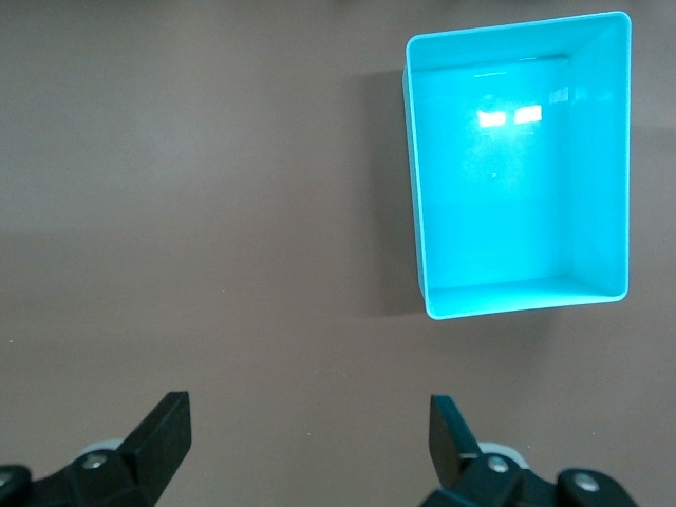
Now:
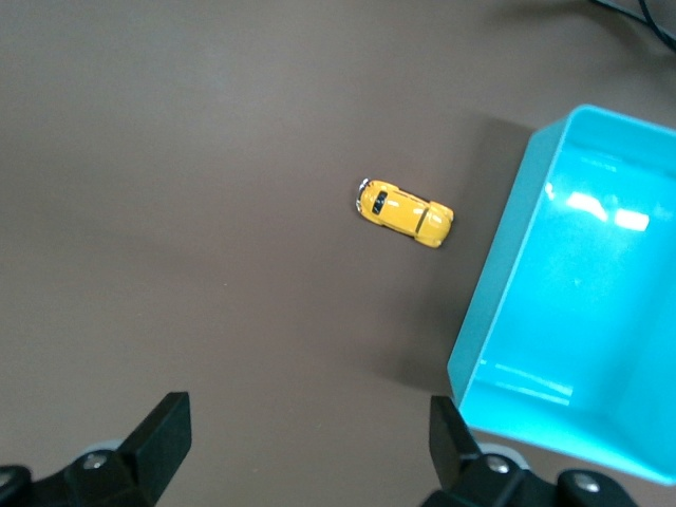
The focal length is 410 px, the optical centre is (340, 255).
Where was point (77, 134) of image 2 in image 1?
[64, 220]
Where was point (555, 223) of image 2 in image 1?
[453, 136]
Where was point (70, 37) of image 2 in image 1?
[31, 149]
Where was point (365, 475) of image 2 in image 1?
[394, 401]
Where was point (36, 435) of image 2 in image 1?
hidden
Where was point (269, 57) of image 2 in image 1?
[182, 101]
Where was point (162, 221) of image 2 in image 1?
[152, 260]
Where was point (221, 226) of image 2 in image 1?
[198, 245]
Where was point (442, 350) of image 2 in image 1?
[410, 273]
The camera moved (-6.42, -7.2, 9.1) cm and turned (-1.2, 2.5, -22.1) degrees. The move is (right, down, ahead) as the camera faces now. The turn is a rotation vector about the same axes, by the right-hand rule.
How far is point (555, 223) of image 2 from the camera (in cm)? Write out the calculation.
Same point in image 1: (453, 136)
Lens distortion: small
With the camera's turn undone = (453, 136) rotated by (1.2, -2.5, 22.1) degrees = (473, 176)
Disparity in x = 473 - 555 = -82 px
Pixels from centre = 473 - 340 = 133 px
Depth = (focal length · move right - pixels from centre · move ahead) / disparity = (410 · (-6.42) - 133 · 9.1) / (-82) = (-2632.2 - 1210.3) / (-82) = -3842.5 / (-82) = 46.9 cm
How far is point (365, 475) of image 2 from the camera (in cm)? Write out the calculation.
Same point in image 1: (394, 401)
Lens distortion: small
With the camera's turn undone = (394, 401) rotated by (1.2, -2.5, 22.1) degrees = (319, 397)
Disparity in y = 397 - 475 = -78 px
Pixels from centre = 397 - 255 = 142 px
Depth = (focal length · move down - pixels from centre · move ahead) / disparity = (410 · (-7.2) - 142 · 9.1) / (-78) = (-2952 - 1292.2) / (-78) = -4244.2 / (-78) = 54.4 cm
